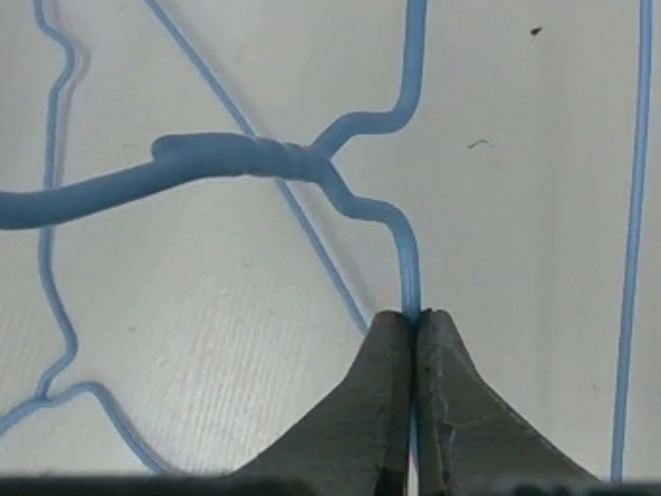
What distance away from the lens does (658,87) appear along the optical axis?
0.367 meters

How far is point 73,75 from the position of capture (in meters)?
0.418

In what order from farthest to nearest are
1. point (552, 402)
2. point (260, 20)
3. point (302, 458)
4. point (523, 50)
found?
point (260, 20), point (523, 50), point (552, 402), point (302, 458)

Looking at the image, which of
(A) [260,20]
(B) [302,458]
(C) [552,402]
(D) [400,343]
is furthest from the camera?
(A) [260,20]

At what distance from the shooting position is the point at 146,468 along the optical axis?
1.259 ft

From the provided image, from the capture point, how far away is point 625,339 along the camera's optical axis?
355 millimetres

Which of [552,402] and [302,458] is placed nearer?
[302,458]

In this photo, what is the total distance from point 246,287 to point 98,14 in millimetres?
156

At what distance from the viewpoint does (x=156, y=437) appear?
385 millimetres

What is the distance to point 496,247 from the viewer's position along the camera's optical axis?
1.214 feet

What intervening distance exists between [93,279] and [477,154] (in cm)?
18.8

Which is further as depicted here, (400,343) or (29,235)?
(29,235)

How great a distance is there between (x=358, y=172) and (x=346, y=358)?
0.086 meters

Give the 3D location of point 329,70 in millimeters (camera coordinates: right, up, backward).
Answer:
(1, 84, -395)

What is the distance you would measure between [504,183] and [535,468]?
0.304m

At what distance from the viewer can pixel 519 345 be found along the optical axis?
1.189 ft

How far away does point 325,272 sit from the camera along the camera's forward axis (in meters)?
0.382

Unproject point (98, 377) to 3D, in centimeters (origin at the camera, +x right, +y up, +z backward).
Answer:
(-10.4, -5.9, -39.4)

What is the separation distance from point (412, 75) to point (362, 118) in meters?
0.031

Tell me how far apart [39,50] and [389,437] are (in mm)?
381

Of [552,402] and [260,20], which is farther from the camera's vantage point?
[260,20]

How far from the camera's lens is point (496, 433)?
8.9cm

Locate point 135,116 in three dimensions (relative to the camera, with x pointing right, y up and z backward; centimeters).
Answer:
(-9.2, 6.3, -40.9)
